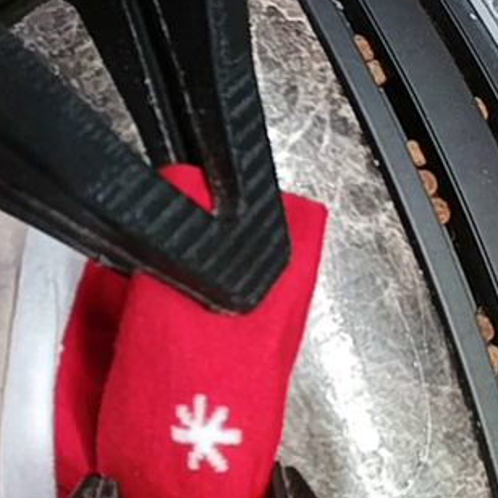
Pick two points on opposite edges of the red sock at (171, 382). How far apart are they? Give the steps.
Physical span: about 2.8 cm
Edges: (111, 370), (284, 405)
Span in pixels = sqrt((284 - 111)^2 + (405 - 370)^2) = 177 px
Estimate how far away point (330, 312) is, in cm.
12.6
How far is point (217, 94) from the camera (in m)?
0.080
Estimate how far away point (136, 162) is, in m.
0.070
